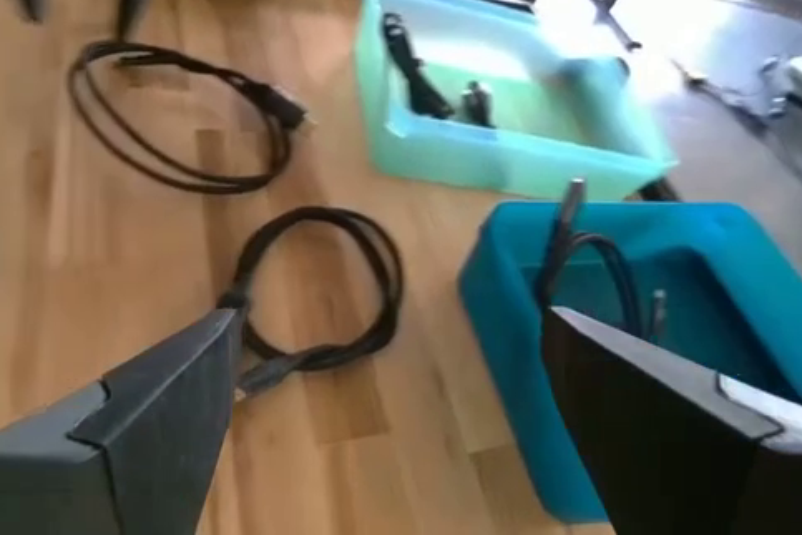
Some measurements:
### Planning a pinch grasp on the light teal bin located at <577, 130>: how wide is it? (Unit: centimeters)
About 26.4 centimeters.

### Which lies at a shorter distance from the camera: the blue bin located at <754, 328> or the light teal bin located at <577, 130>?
The blue bin.

